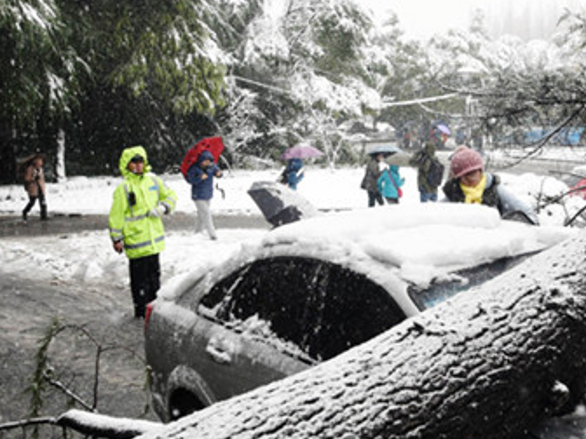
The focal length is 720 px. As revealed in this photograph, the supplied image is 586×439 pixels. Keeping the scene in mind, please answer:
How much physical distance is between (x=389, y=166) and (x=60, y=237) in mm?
5950

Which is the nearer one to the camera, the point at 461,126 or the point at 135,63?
the point at 461,126

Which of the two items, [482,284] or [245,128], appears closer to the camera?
[482,284]

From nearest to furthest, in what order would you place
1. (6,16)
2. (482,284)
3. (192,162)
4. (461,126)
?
(482,284) → (461,126) → (192,162) → (6,16)

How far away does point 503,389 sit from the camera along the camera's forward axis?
2464 mm

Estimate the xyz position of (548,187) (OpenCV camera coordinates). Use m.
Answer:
(2.56, -0.33, 6.82)

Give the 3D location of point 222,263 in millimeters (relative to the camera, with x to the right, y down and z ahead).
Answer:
(-386, 276, 4492)

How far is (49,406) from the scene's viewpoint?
5817 millimetres

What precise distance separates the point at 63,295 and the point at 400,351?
24.6 feet

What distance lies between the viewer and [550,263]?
3.01 metres

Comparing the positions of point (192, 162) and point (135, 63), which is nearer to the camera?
point (192, 162)

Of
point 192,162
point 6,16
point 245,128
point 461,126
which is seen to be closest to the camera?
point 461,126

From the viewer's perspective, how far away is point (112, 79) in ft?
70.3

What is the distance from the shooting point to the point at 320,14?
2566cm

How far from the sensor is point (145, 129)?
25.3 meters

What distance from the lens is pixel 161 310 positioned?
4675mm

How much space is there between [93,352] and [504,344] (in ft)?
17.0

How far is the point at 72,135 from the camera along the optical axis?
83.3ft

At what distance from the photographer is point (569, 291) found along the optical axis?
276 cm

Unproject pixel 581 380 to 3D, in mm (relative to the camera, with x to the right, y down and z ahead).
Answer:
(1147, 641, 2659)

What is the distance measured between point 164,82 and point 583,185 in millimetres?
16035

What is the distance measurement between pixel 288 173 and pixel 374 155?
193 cm

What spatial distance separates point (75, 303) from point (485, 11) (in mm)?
39627
